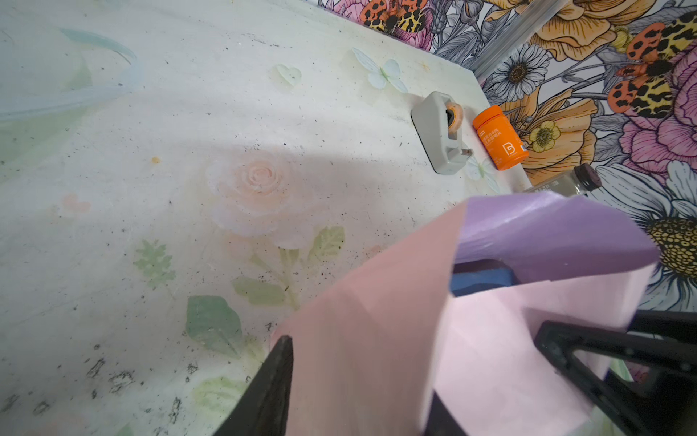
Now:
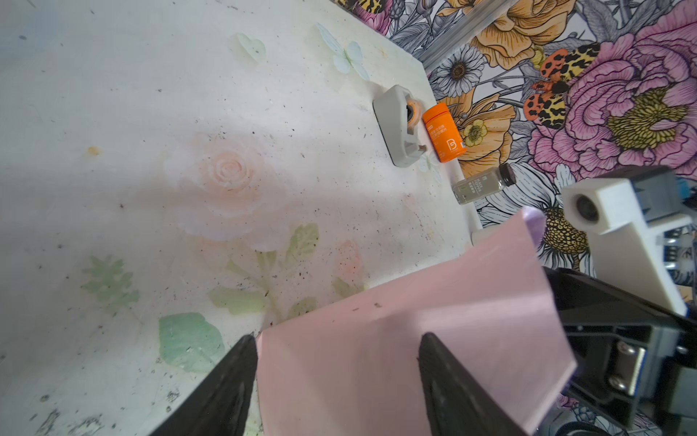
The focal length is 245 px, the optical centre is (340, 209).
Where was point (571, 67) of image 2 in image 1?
[672, 41]
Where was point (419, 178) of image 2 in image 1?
[467, 186]
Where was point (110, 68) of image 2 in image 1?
[174, 100]
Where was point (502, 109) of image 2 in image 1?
[578, 105]
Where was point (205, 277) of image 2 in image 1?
[230, 266]
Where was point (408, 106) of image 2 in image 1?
[448, 110]
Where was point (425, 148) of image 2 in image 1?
[470, 152]
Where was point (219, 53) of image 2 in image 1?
[260, 82]
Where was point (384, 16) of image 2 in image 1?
[426, 33]
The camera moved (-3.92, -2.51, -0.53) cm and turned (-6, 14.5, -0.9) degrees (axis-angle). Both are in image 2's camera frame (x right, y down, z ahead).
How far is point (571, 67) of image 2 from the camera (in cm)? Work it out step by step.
Match in image 1: (672, 41)
Lens distortion: small, but non-square pixels can throw off triangulation
Depth by eye ≈ 51.5 cm
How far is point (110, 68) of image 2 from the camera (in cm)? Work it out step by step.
Match in image 1: (174, 100)
Lens distortion: small, but non-square pixels can throw off triangulation
Depth by eye ≈ 18.6 cm
